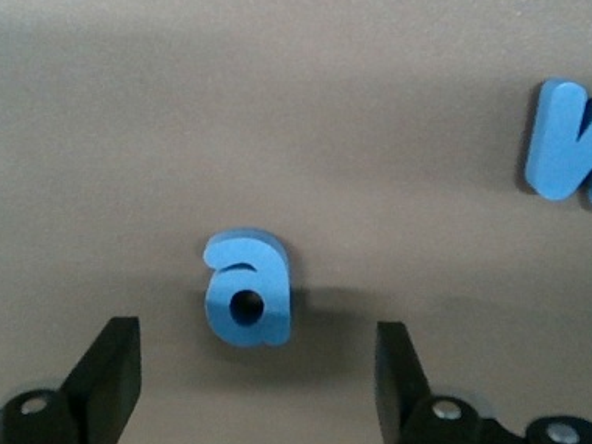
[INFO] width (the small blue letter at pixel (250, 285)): 0.023 m
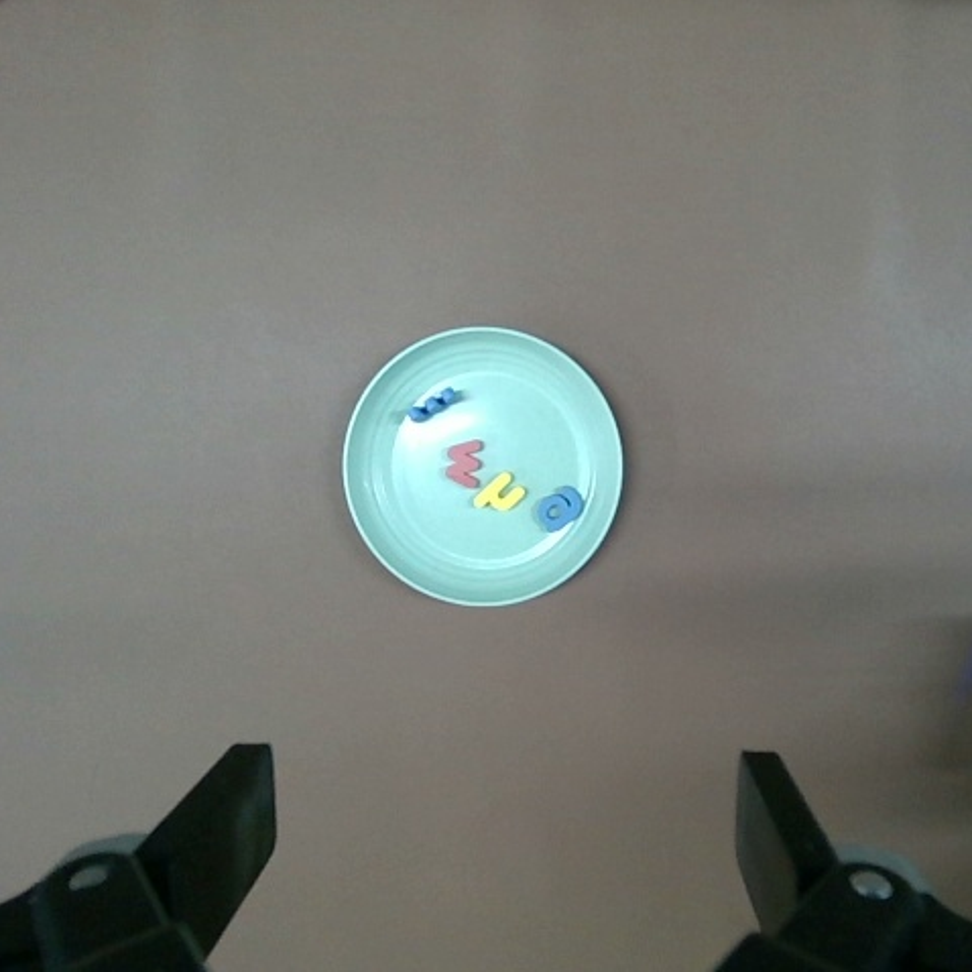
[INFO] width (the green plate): 0.199 m
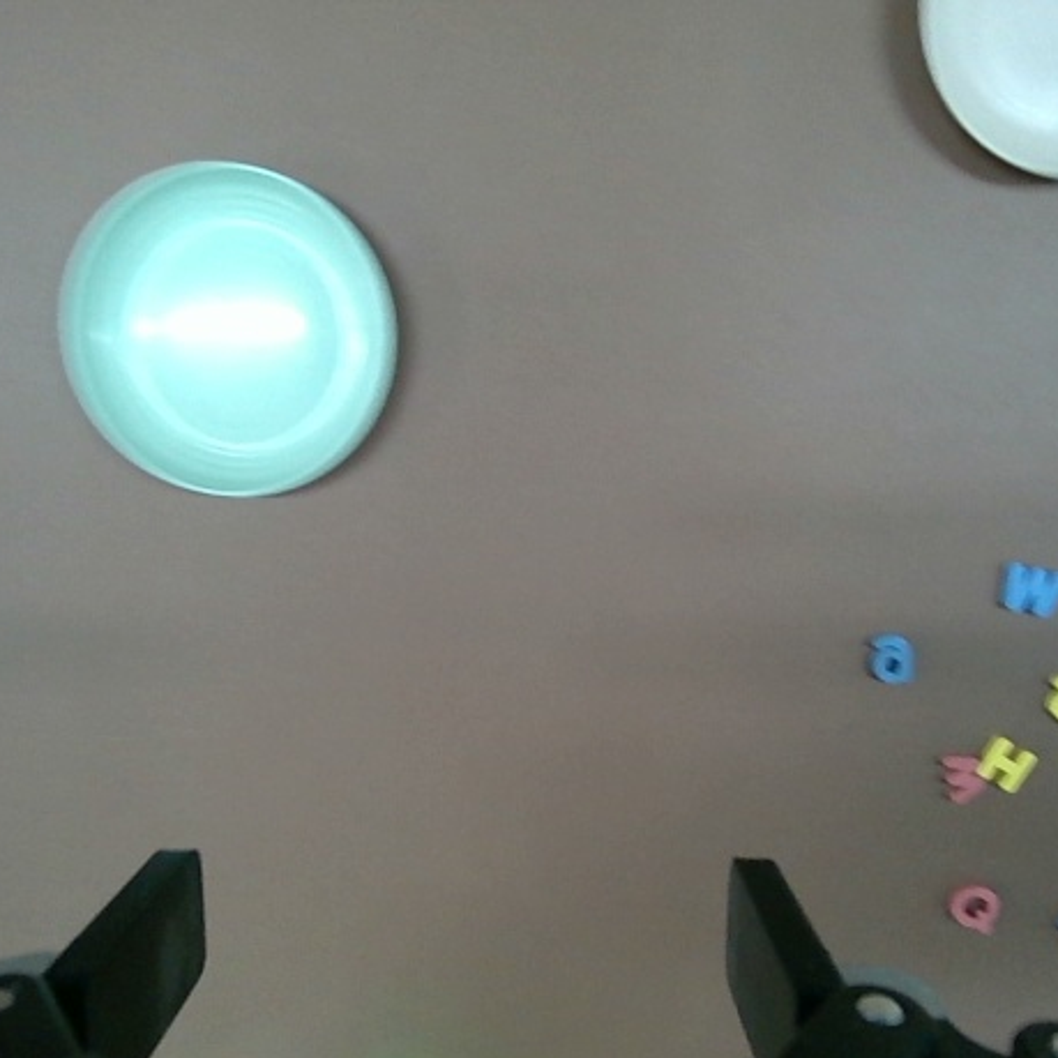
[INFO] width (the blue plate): 0.205 m
